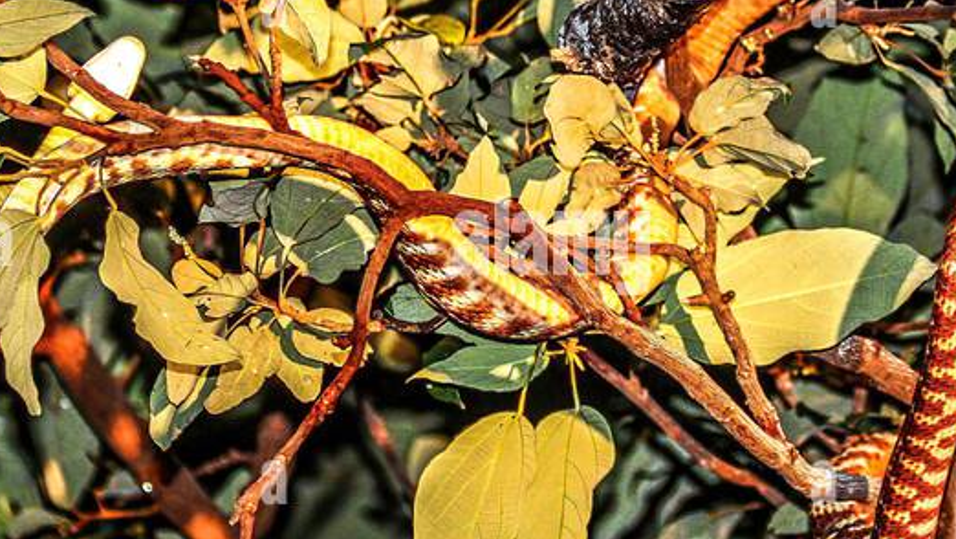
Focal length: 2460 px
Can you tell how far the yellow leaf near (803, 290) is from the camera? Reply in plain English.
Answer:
The range from the camera to the yellow leaf near (803, 290) is 748 millimetres.
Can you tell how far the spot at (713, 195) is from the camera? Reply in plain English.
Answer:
The range from the camera to the spot at (713, 195) is 725 millimetres.
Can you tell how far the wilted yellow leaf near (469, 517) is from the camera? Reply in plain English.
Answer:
The range from the camera to the wilted yellow leaf near (469, 517) is 755 millimetres.
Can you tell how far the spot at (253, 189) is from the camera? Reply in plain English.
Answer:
The range from the camera to the spot at (253, 189) is 773 millimetres.
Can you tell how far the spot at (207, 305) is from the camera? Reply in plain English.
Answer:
The range from the camera to the spot at (207, 305) is 749 millimetres.
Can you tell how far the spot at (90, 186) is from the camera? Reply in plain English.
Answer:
The range from the camera to the spot at (90, 186) is 726 millimetres.
